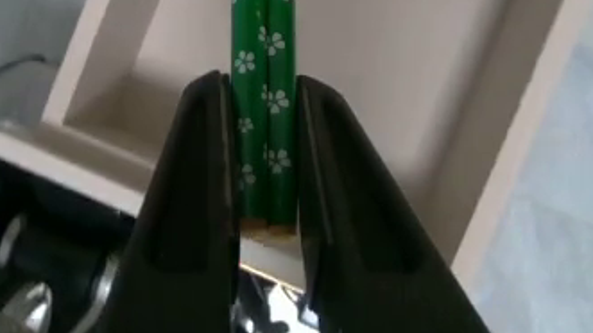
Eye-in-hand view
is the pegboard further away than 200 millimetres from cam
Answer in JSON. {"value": null}
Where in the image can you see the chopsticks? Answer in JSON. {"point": [262, 58]}
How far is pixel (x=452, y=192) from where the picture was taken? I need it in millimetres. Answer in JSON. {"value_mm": 535}
